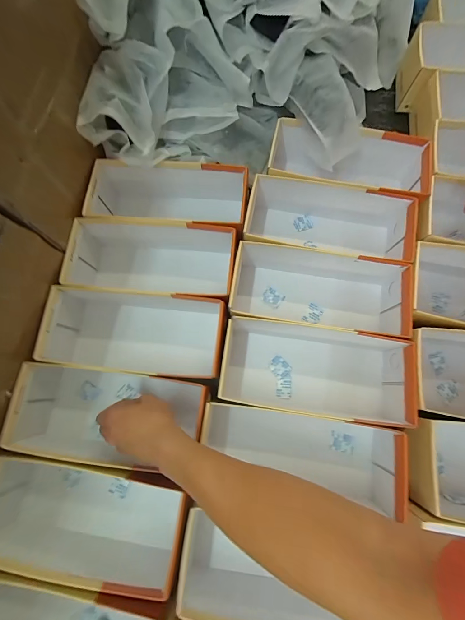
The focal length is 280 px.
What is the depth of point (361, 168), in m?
0.478
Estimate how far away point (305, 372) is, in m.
0.396
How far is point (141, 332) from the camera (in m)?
0.420
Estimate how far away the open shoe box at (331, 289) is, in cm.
47.4
